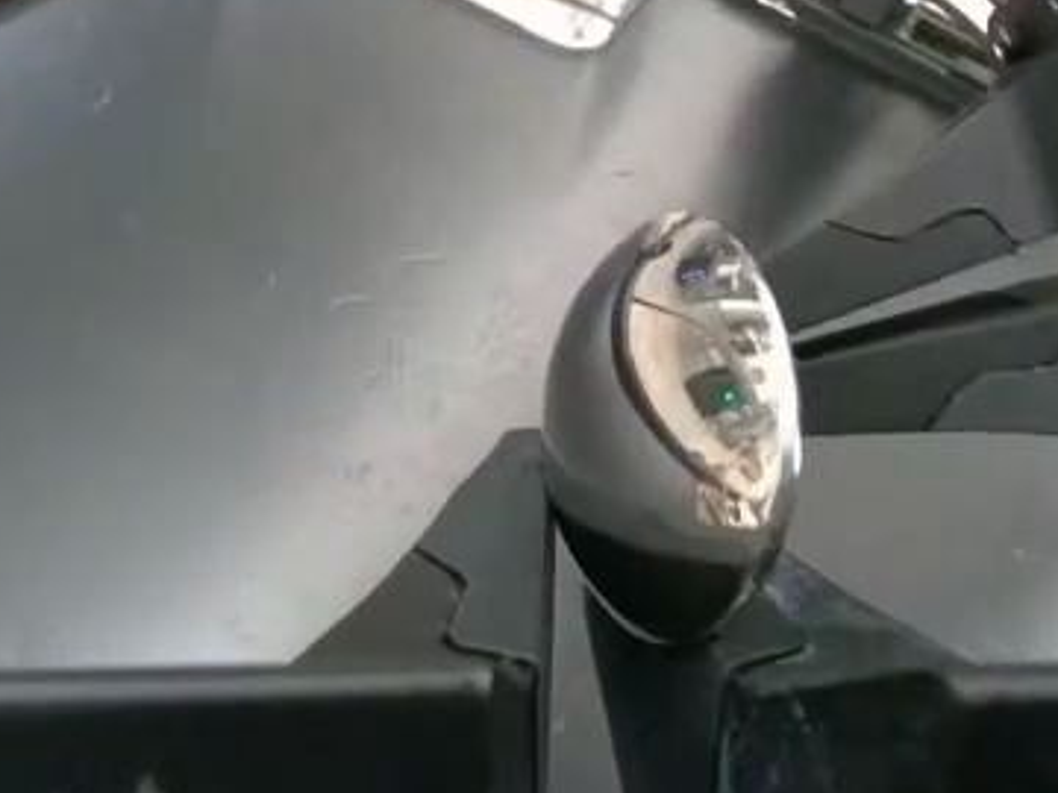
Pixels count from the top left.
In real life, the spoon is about 1.3 in long.
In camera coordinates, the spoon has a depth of 2.9 in.
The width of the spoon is 0.8 in.
